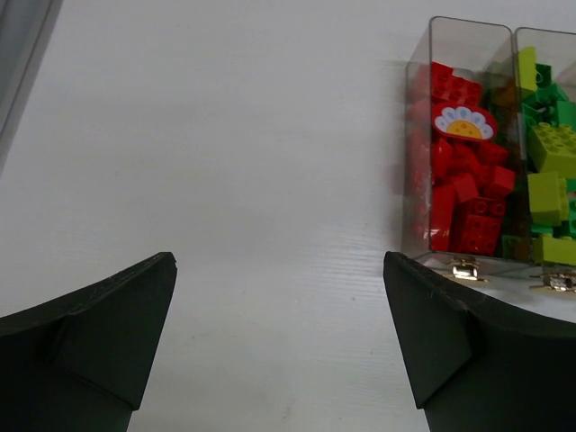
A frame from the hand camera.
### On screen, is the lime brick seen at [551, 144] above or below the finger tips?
above

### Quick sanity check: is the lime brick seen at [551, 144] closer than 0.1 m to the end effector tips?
no

